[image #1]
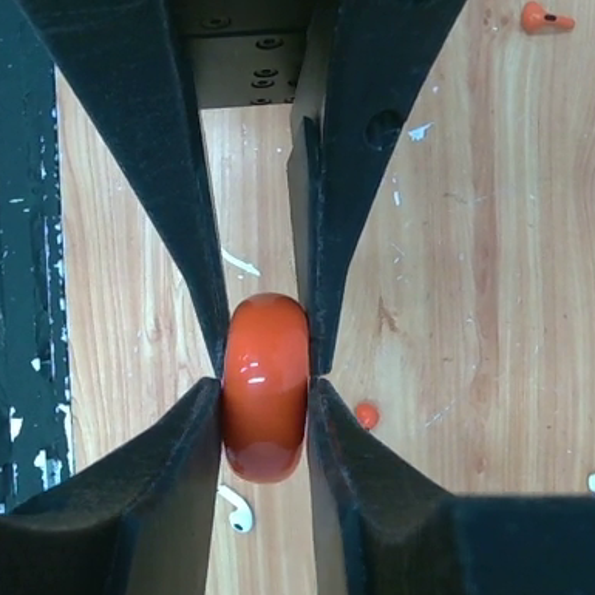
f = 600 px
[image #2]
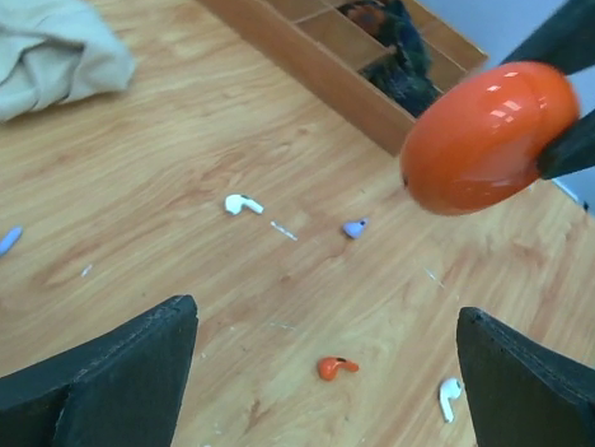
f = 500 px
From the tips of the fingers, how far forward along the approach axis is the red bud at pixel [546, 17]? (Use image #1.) 28.3cm
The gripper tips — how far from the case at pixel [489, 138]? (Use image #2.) 6.8cm
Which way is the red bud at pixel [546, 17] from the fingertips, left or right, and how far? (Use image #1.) 15.9cm to the right
